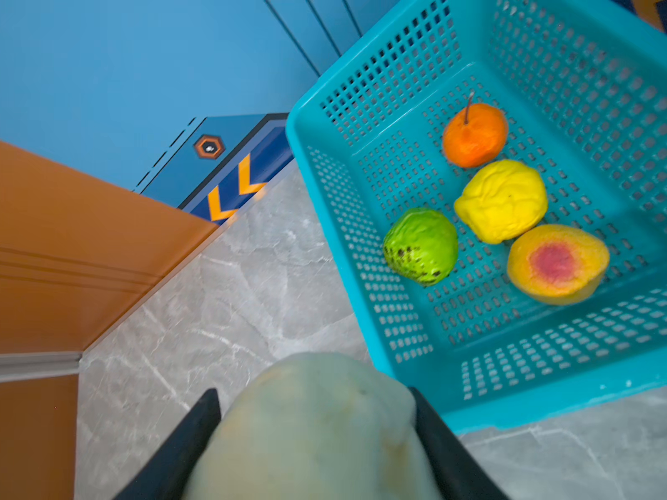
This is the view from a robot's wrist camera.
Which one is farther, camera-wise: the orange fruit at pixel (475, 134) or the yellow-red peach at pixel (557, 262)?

The orange fruit

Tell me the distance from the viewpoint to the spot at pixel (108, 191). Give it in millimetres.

414 millimetres

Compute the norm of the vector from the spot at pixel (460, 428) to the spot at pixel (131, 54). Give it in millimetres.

463 millimetres

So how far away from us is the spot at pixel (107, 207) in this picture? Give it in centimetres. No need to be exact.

43 centimetres

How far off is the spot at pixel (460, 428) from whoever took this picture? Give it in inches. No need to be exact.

8 inches

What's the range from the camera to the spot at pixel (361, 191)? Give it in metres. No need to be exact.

0.39 metres

